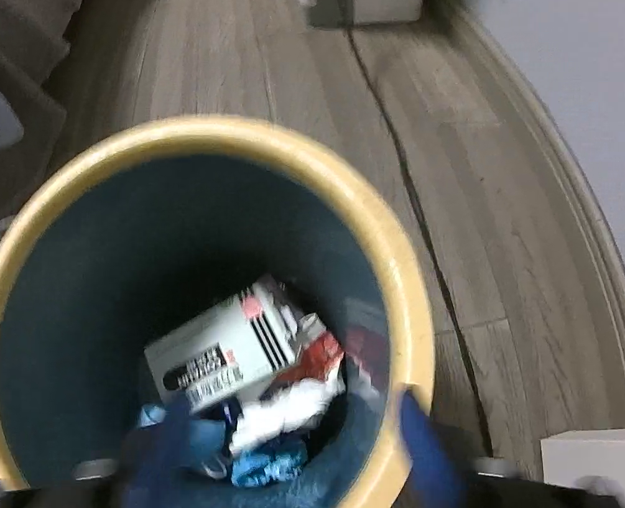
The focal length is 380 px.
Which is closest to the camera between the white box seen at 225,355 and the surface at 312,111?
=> The white box seen at 225,355
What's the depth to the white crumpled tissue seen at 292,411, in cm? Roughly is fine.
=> Around 30 cm
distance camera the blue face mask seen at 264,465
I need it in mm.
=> Around 288 mm
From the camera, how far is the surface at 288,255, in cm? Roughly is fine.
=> Around 29 cm
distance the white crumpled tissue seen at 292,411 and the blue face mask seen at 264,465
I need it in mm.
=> Around 55 mm
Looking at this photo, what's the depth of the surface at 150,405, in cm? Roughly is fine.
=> Around 30 cm
